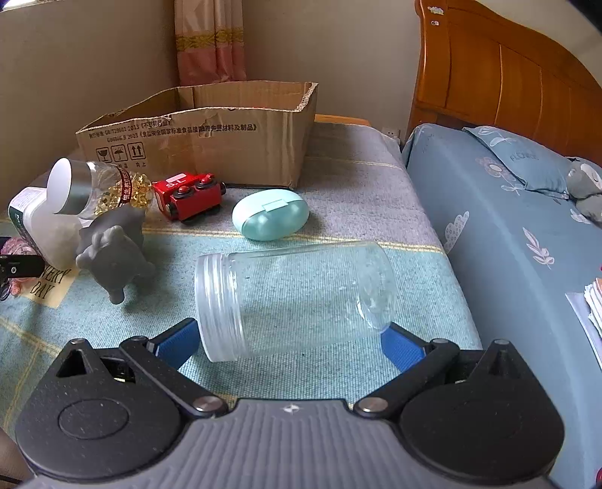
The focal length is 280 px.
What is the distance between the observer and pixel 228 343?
4.55 inches

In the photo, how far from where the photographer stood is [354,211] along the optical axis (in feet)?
0.788

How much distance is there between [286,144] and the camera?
0.223m

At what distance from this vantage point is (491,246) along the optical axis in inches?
17.90

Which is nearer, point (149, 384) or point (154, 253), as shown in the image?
point (149, 384)

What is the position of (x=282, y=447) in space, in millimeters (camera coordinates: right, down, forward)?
(-2, 35, 44)

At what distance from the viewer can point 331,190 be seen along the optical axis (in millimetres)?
263

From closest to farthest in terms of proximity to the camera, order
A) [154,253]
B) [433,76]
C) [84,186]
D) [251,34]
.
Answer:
[84,186], [154,253], [433,76], [251,34]

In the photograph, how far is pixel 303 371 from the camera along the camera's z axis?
0.136m

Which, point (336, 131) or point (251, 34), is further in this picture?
point (251, 34)

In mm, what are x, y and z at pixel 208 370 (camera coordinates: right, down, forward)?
(-43, 58, 133)

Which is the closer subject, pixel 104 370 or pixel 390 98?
pixel 104 370

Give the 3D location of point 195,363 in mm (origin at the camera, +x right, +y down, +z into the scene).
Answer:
(-51, 56, 136)

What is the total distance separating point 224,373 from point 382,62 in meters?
1.257

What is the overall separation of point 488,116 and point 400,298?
1.141 meters

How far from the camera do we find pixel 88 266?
0.424 feet

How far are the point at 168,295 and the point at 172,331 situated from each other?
0.065 meters

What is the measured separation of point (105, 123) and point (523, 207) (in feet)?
2.704

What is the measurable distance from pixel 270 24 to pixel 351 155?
0.999 metres

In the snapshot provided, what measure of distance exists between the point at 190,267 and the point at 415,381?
163 mm

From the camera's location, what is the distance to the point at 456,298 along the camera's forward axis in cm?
17.1

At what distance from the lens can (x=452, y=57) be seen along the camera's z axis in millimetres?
722

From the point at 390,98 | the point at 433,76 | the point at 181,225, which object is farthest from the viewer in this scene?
the point at 390,98
